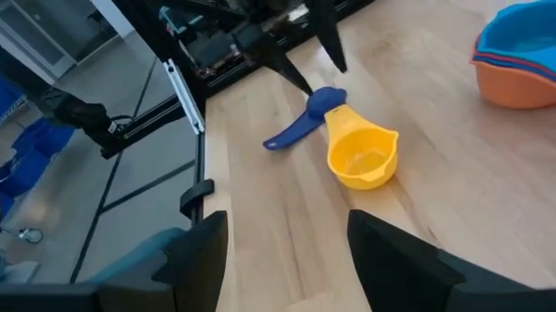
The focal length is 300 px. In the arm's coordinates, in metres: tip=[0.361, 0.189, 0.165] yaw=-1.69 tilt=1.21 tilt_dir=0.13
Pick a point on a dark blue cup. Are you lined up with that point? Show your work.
Dark blue cup: at (308, 118)
Going straight down, the gripper lands: below the image
Offset right in the image ≈ -0.034 m
Offset up in the image ≈ 0.275 m
Image right, in the arm's axes = (cos(yaw), sin(yaw)) = (cos(-1.69), sin(-1.69)) = (-0.119, -0.993)
Image up, in the arm's axes = (-sin(yaw), cos(yaw)) = (0.993, -0.119)
Move = offset right × image right + offset up × image up = -0.034 × (-0.119, -0.993) + 0.275 × (0.993, -0.119) = (0.277, 0.001) m
Target = tip + move = (0.361, 0.189) + (0.277, 0.001) = (0.638, 0.190) m
Length of the move = √(0.277² + 0.001²) = 0.277 m
Lined up (within 0.02 m)? 0.277 ≥ 0.02, so no
